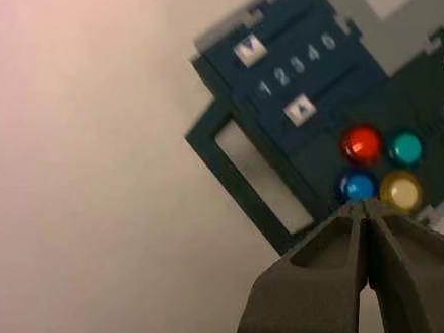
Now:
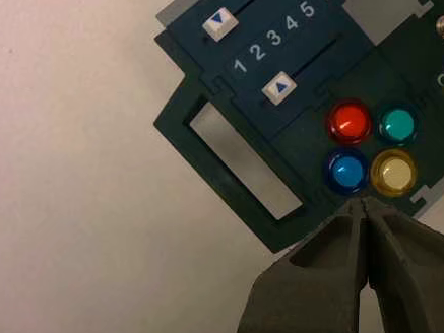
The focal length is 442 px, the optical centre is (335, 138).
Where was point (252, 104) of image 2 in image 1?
[274, 122]
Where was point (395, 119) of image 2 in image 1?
[404, 143]
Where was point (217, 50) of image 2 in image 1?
[246, 73]
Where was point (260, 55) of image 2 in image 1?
[284, 79]
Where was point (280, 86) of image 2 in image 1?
[301, 108]
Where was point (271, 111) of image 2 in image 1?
[291, 130]
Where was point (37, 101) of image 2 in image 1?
[73, 113]
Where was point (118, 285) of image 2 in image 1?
[133, 292]
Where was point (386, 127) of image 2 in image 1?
[395, 150]
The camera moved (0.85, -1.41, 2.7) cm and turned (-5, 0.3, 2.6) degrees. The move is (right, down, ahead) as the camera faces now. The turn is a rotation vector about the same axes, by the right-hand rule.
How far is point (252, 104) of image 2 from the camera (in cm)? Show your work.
In image 1: (274, 122)
Lens distortion: small
Corrected for the turn = (274, 122) rotated by (5, -0.3, -2.6) degrees = (270, 86)
Parallax in x = 270 − 252 = 18 px
Pixels from centre = 270 − 335 = -65 px
Depth = (focal length × move right − pixels from centre × move ahead) ÷ parallax = (442 × 0.85 − (-65) × 2.7) ÷ 18 = (375.7 − (-175.5)) ÷ 18 = 551.2 ÷ 18 = 30.6 cm
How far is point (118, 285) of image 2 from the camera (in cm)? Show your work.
In image 1: (133, 292)
Lens distortion: small
Corrected for the turn = (133, 292) rotated by (5, -0.3, -2.6) degrees = (142, 259)
Parallax in y = 259 − 285 = -26 px
Pixels from centre = 259 − 138 = 121 px
Depth = (focal length × move down − pixels from centre × move ahead) ÷ parallax = (442 × (-1.41) − 121 × 2.7) ÷ (-26) = (-623.22 − 326.7) ÷ (-26) = -949.92 ÷ (-26) = 36.5 cm
